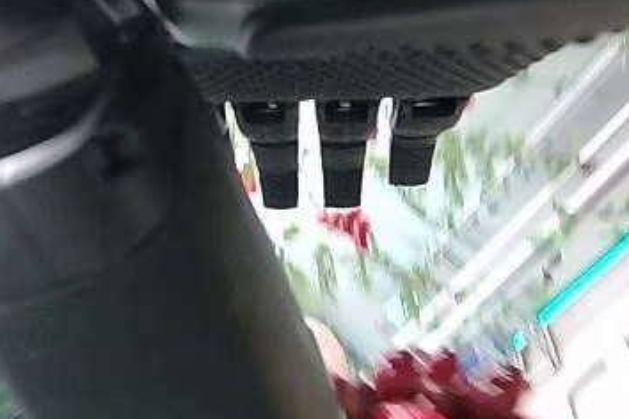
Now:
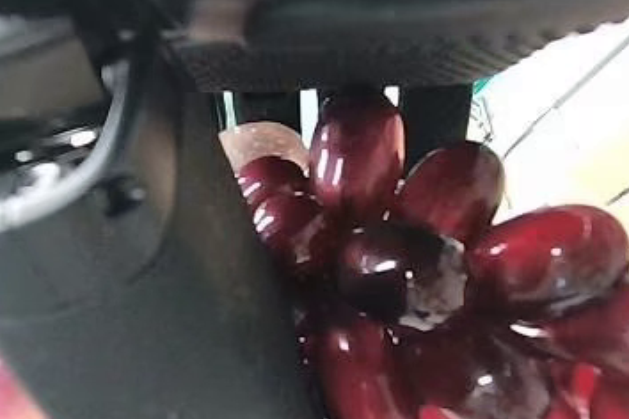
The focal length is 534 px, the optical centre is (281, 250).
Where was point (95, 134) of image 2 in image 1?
moved
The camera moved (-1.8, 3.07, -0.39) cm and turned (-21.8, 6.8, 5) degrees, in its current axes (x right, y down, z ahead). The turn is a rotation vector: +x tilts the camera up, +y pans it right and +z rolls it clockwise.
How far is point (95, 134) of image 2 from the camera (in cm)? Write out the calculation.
Same point in image 1: it moved, so can't triangulate
Depth: about 5.3 cm
